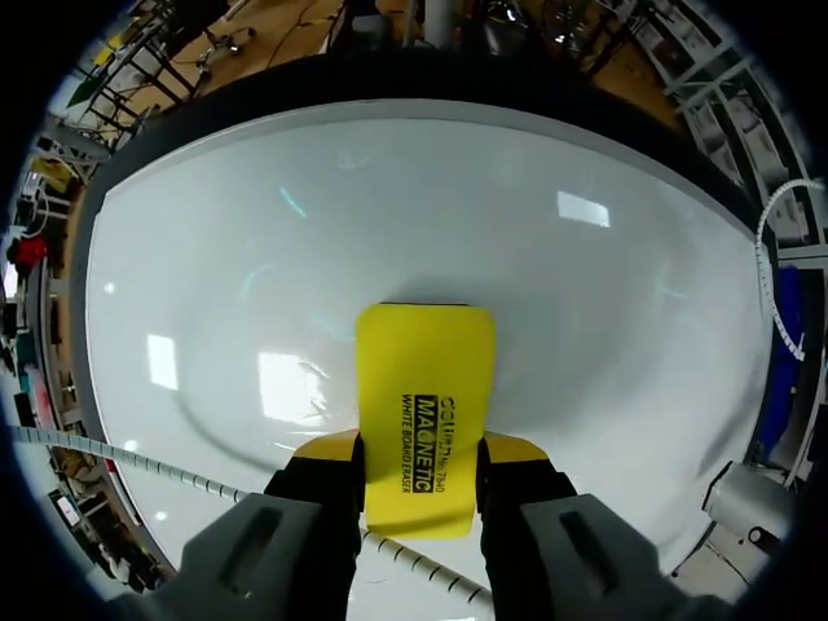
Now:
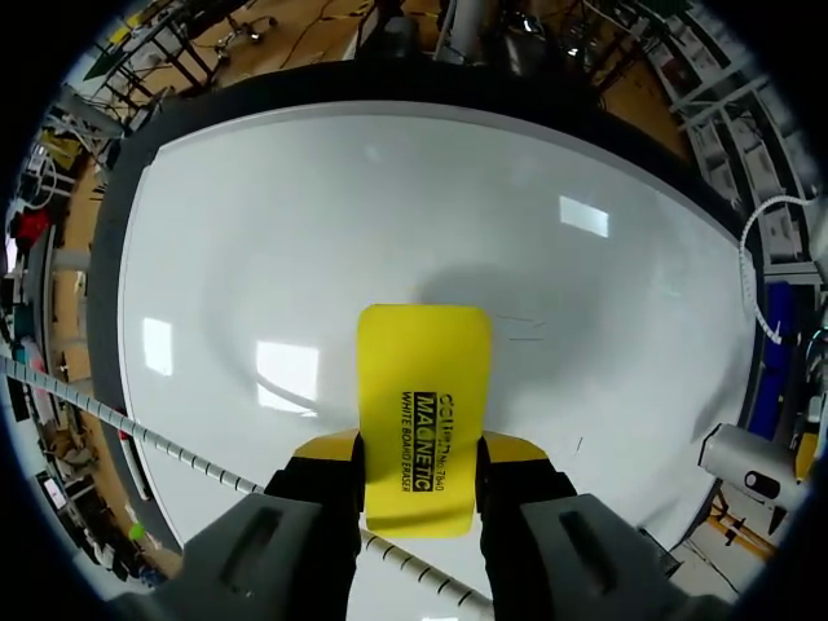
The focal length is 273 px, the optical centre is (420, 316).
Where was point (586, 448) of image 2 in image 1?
hidden
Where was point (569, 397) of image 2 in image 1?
hidden
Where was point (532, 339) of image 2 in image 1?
hidden
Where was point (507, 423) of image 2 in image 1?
hidden
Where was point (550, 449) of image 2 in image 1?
hidden
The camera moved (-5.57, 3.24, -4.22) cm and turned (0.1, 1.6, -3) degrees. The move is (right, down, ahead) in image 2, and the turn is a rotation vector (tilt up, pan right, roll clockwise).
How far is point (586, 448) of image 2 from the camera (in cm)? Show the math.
In image 1: hidden, so can't triangulate
Depth by eye ≈ 16.9 cm
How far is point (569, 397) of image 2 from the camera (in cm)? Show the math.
In image 1: hidden, so can't triangulate
Depth by eye ≈ 16.7 cm
